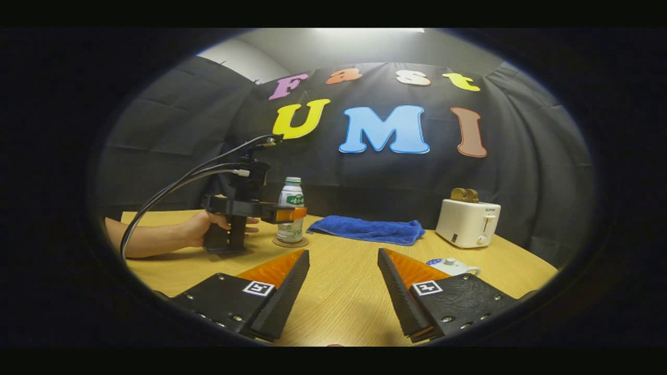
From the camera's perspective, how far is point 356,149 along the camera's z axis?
0.64m

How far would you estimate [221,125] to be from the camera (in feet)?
2.66

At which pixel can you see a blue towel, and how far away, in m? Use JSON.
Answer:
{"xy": [367, 229], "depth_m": 0.495}

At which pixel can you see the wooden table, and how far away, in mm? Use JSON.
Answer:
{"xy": [338, 297], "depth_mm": 194}

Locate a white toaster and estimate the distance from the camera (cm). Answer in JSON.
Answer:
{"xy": [467, 223], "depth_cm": 32.8}

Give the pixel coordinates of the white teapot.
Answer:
[452, 265]

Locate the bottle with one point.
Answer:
(293,192)

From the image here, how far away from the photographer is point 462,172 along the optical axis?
0.49 m

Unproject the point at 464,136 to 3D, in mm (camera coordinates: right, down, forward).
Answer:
(535, -303, 471)

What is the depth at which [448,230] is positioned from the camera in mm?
438

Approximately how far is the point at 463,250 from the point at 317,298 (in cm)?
40.0

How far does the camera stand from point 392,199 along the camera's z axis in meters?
0.61

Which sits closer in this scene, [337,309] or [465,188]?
[337,309]

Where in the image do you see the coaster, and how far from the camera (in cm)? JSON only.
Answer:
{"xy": [290, 242], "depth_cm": 38.9}

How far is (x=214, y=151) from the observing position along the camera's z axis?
807 mm

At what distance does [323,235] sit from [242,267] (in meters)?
0.29

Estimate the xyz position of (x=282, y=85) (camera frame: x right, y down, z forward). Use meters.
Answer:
(-0.315, -0.894, 0.843)

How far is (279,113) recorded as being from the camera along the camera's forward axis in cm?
80.6

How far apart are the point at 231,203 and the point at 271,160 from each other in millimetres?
662

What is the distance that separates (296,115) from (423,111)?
60.6 cm

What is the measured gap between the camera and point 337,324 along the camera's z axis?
0.14 m

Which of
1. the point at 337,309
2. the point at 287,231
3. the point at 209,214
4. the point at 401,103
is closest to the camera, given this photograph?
the point at 337,309

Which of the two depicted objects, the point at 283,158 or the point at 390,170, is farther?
the point at 283,158
